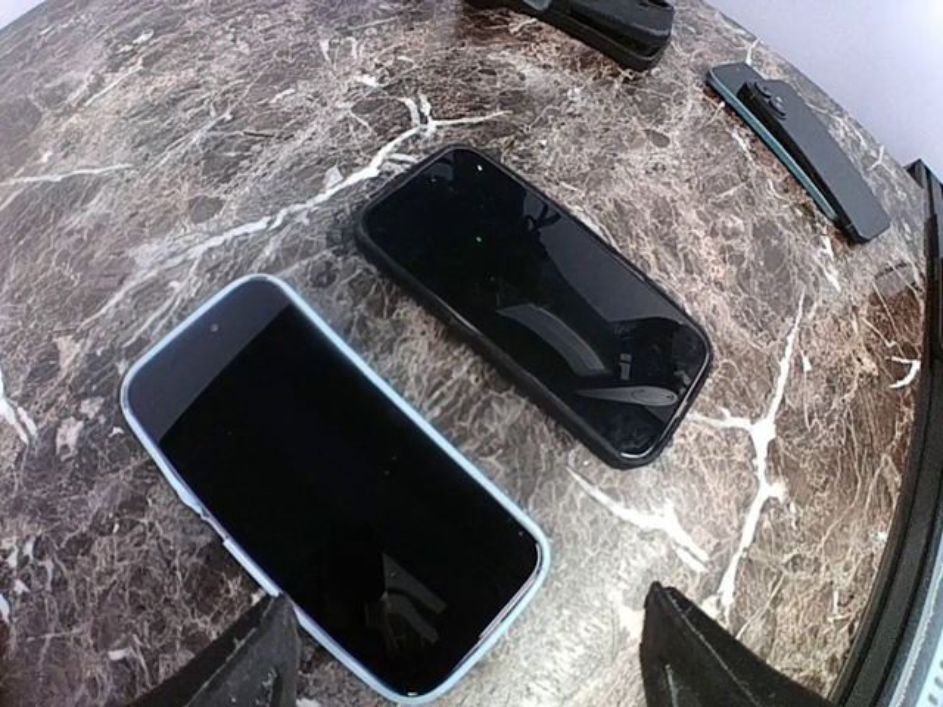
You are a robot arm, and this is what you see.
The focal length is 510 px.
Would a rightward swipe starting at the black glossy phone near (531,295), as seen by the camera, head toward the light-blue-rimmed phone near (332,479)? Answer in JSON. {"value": "no"}
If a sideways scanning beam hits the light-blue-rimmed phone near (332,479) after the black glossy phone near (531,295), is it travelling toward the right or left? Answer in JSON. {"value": "left"}
